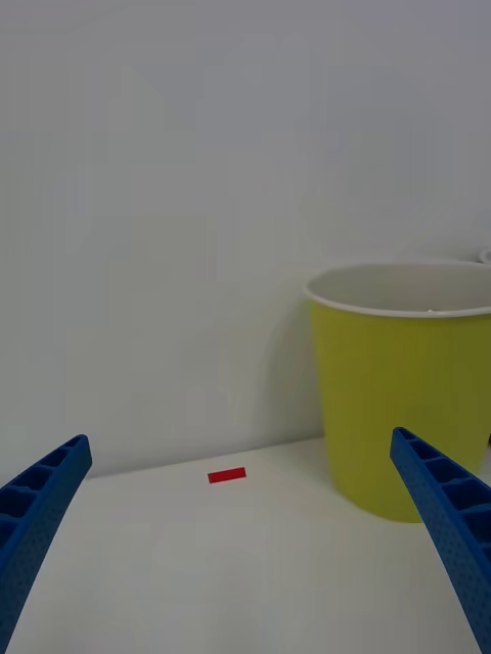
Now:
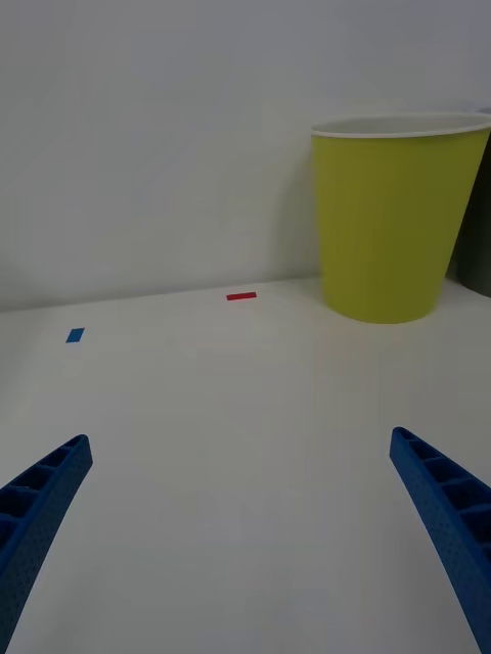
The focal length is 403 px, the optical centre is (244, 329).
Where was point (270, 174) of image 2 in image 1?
[257, 329]
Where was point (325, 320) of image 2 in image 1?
[341, 518]
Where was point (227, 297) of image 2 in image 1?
[209, 478]
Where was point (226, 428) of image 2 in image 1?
out of view
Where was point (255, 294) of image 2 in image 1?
[243, 472]
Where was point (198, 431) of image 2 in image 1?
out of view
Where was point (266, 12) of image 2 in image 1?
[246, 164]
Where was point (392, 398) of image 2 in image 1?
out of view
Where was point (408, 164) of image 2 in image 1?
[444, 347]
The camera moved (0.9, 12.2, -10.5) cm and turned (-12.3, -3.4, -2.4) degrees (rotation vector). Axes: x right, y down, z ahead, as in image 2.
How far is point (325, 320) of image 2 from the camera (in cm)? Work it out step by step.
Match in image 1: (341, 518)
Lens distortion: small
With the camera's turn undone = (341, 518) rotated by (12.3, 3.4, 2.4) degrees = (353, 427)
Parallax in y = 427 − 320 = 107 px
Pixels from centre = 427 − 329 = 98 px
Depth = (focal length × move down − pixels from centre × move ahead) / parallax = (403 × 12.2 − 98 × (-10.5)) / 107 = (4916.6 − (-1029)) / 107 = 5945.6 / 107 = 55.6 cm
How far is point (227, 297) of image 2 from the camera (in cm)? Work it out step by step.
Match in image 1: (209, 478)
Lens distortion: small
With the camera's turn undone = (209, 478) rotated by (12.3, 3.4, 2.4) degrees = (230, 384)
Parallax in y = 384 − 297 = 87 px
Pixels from centre = 384 − 329 = 55 px
Depth = (focal length × move down − pixels from centre × move ahead) / parallax = (403 × 12.2 − 55 × (-10.5)) / 87 = (4916.6 − (-577.5)) / 87 = 5494.1 / 87 = 63.2 cm
